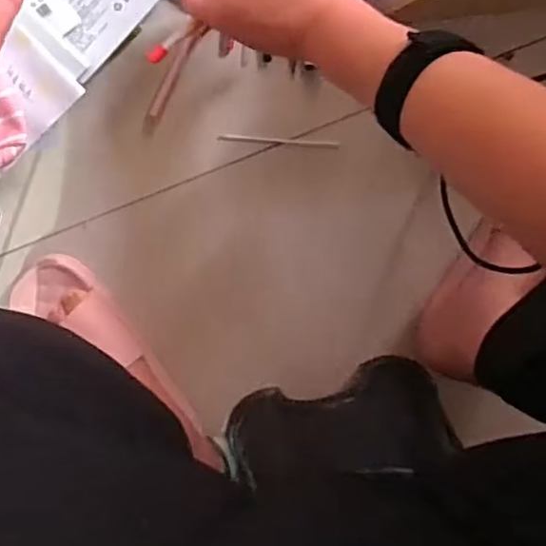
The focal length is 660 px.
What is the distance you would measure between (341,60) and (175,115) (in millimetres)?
213

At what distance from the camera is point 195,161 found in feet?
2.010

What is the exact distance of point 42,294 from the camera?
2.016ft

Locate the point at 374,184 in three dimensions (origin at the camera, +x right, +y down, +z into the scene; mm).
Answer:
(95, -87, 643)

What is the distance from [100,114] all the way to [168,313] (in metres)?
0.206

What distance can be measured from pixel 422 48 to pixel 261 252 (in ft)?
0.996

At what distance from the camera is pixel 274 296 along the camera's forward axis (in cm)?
66.4

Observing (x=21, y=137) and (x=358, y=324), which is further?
(x=358, y=324)

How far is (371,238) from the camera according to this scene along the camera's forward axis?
660 millimetres

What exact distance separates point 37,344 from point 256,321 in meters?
0.259

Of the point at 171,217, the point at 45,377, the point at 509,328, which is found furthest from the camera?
the point at 171,217

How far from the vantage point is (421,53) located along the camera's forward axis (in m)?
0.386

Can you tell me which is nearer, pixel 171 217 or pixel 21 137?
pixel 21 137

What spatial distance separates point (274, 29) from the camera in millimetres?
457

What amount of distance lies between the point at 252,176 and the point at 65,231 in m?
0.187

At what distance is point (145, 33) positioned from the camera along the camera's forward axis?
55.6 cm

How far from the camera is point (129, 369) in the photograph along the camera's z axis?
0.595m

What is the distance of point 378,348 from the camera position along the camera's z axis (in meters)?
0.684

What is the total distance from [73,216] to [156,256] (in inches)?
3.49

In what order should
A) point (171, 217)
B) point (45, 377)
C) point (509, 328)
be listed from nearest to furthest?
1. point (45, 377)
2. point (509, 328)
3. point (171, 217)

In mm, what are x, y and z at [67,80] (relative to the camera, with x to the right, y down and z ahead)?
(-161, -150, 489)

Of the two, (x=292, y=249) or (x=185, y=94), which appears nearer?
(x=185, y=94)

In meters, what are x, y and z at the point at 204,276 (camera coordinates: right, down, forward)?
(-0.068, 0.002, 0.653)
